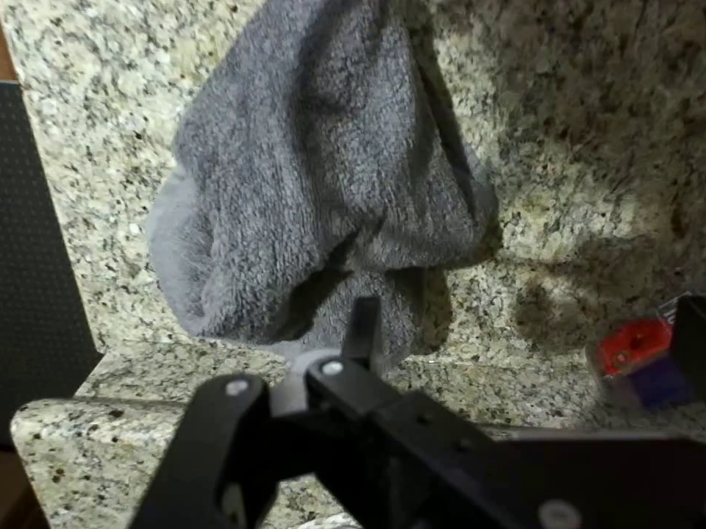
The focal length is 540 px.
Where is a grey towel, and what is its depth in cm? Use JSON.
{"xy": [309, 184], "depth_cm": 24.6}
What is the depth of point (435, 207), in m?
0.317
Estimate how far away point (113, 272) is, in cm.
47.3
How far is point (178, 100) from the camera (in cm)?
39.5
